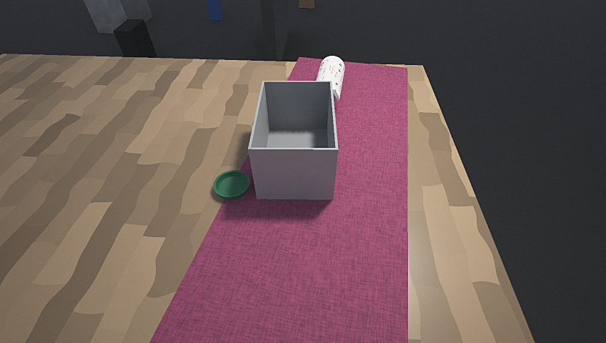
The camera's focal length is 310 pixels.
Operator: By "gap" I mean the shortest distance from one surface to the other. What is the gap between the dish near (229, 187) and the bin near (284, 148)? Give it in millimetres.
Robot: 11 mm
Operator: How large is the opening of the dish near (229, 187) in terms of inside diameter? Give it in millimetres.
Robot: 47 mm
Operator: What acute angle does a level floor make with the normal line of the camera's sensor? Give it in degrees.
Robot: 46 degrees
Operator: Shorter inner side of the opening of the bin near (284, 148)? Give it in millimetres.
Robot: 104 mm
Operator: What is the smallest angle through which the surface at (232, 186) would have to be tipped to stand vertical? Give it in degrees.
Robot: 90 degrees
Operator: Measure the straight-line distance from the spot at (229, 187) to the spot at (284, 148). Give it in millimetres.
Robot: 131 mm
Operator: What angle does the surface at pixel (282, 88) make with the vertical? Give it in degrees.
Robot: 0 degrees
